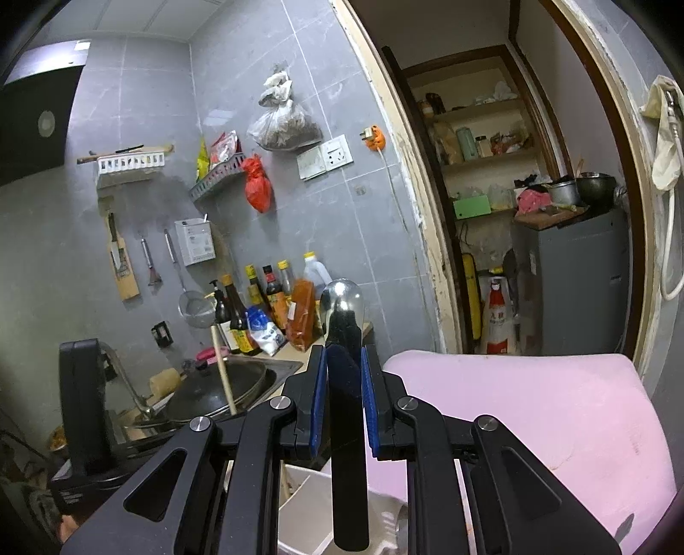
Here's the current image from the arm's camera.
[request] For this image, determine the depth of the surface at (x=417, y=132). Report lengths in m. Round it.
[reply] about 0.65 metres
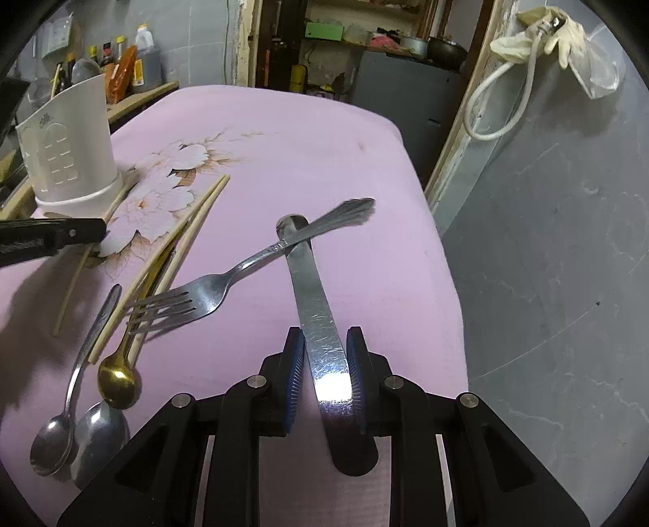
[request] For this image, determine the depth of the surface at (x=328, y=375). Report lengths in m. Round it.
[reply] about 0.11 metres
